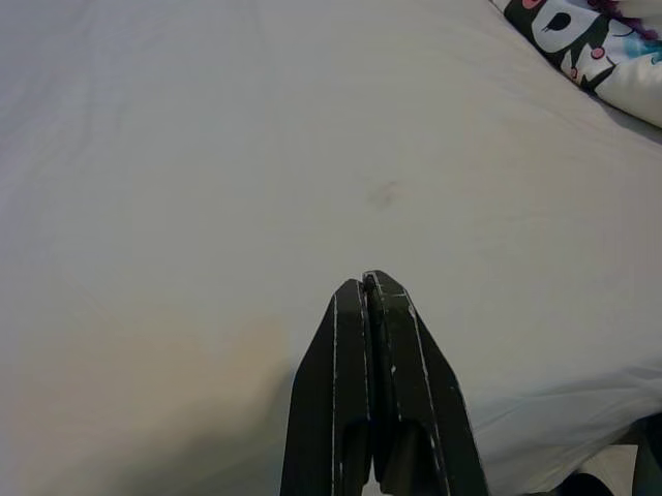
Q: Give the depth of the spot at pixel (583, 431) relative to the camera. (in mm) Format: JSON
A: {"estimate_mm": 253}
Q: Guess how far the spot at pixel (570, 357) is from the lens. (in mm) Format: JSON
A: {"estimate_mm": 236}
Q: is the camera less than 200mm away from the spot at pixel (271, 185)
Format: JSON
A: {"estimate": false}
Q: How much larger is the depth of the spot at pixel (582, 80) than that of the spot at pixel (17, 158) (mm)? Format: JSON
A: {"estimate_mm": 92}
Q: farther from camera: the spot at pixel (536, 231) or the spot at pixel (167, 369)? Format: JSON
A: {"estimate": "spot at pixel (536, 231)"}
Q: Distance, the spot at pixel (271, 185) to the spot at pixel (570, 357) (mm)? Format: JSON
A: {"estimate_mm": 208}
